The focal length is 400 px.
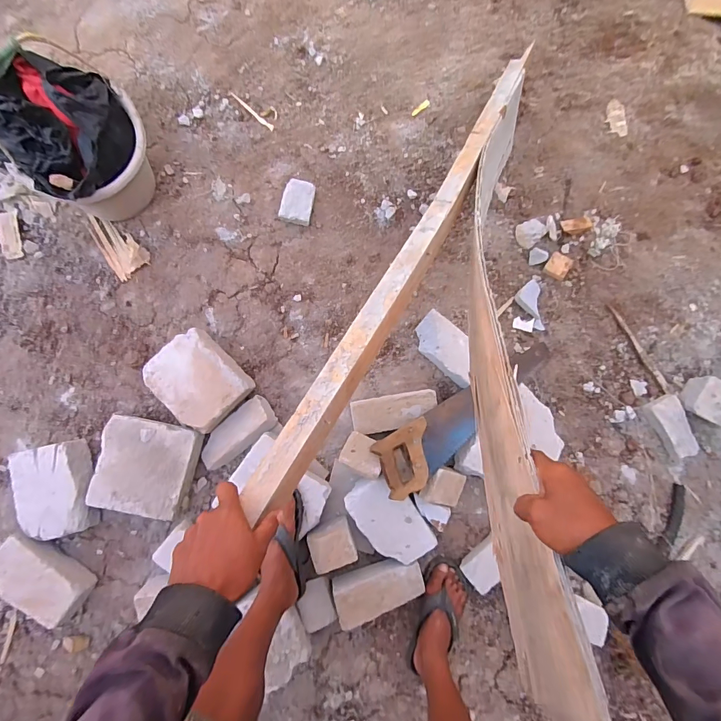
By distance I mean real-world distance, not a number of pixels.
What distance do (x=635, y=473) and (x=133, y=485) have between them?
1.179 meters

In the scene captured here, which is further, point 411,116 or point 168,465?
point 411,116

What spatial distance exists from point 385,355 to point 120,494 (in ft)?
2.205

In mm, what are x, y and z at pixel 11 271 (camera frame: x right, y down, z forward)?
(-845, -214, 968)

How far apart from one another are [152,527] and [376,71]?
4.238 feet

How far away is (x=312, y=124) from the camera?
41.84 inches

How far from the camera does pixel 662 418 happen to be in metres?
0.986

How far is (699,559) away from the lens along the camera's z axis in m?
0.969

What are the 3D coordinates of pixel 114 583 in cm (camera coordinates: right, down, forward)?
(-56.1, 50.8, 91.0)

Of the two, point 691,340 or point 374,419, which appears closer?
point 374,419

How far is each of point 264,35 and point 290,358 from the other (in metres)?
0.864

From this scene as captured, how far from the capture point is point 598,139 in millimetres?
1092

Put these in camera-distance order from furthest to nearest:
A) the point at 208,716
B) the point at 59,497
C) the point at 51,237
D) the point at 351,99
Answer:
the point at 351,99 → the point at 51,237 → the point at 59,497 → the point at 208,716

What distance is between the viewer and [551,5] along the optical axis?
1.129m

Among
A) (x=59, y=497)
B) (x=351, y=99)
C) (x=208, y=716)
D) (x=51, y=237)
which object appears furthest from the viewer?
(x=351, y=99)

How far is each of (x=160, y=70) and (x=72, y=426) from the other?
3.001ft

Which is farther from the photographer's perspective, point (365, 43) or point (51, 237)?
point (365, 43)

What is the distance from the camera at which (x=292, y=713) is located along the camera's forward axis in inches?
36.06

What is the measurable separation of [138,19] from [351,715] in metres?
1.776

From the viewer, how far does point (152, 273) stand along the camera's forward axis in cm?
97.8

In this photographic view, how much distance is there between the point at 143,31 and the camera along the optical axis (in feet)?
3.352

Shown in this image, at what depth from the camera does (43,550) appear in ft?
2.772

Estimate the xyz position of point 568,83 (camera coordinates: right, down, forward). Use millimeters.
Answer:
(568, -757, 1092)
